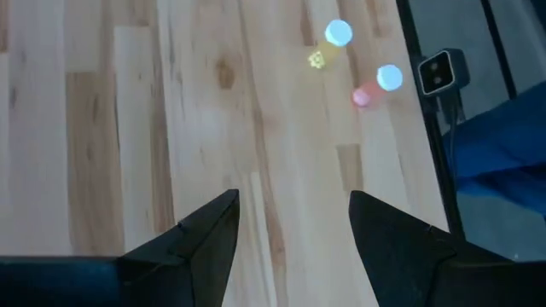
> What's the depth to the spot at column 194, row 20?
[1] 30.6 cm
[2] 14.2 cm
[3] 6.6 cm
1
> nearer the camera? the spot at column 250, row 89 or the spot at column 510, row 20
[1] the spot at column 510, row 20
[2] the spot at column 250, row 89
2
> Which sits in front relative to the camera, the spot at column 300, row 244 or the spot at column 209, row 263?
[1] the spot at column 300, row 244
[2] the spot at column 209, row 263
2
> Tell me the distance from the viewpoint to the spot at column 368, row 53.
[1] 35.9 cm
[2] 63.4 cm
1
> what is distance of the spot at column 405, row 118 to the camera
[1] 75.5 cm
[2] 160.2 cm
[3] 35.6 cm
3
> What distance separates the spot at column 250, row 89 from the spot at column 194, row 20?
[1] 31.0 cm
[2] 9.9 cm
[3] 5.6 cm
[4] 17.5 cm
2
